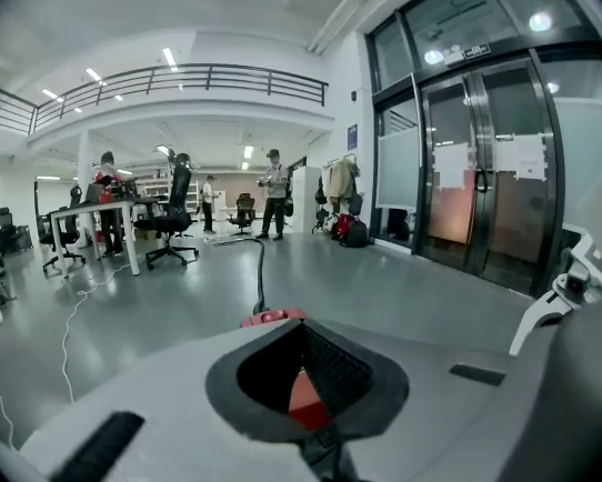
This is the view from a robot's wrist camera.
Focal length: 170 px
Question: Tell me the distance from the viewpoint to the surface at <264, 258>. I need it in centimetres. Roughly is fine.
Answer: 204 cm.

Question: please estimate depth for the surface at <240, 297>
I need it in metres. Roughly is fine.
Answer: 1.15 m.

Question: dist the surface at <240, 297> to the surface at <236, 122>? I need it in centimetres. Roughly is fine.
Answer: 378 cm.

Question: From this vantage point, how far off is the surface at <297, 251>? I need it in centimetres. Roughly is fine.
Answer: 235 cm.

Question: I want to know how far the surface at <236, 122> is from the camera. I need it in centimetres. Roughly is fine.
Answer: 312 cm.

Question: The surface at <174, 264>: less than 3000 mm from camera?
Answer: Yep.

